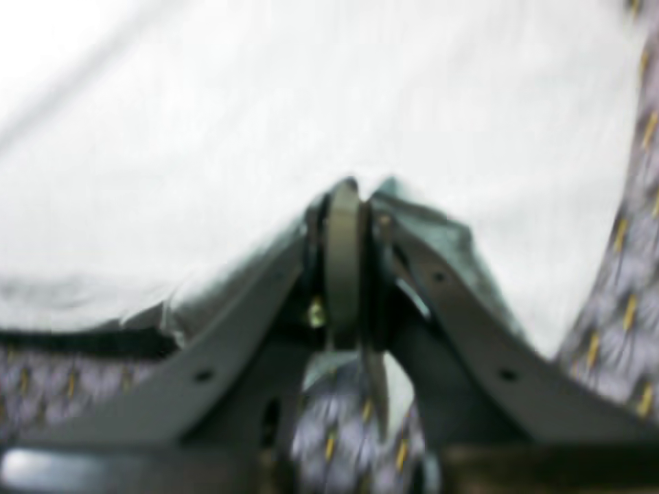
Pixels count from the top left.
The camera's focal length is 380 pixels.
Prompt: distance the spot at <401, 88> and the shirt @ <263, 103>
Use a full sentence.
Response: As the crow flies, the spot at <401, 88> to the shirt @ <263, 103> is 10.0 cm.

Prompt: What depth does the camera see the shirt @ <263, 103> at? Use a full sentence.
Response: The estimated depth of the shirt @ <263, 103> from the camera is 27.6 cm.

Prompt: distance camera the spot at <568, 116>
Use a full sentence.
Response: From the lens, the spot at <568, 116> is about 21.1 cm away.

